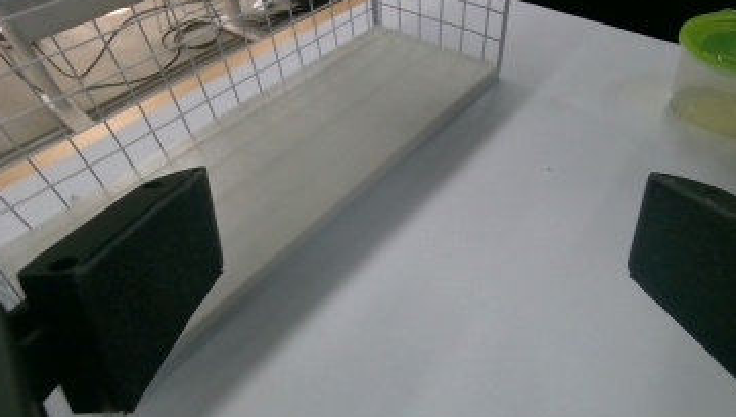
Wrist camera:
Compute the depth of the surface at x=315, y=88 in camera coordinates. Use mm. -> Around 402 mm.
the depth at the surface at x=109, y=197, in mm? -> Around 325 mm.
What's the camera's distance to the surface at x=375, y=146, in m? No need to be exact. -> Around 0.34 m.
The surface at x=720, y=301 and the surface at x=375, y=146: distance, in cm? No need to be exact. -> Around 28 cm.
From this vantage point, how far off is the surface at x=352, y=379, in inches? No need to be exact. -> Around 9 in.
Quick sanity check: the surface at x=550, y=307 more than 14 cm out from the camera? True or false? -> True.
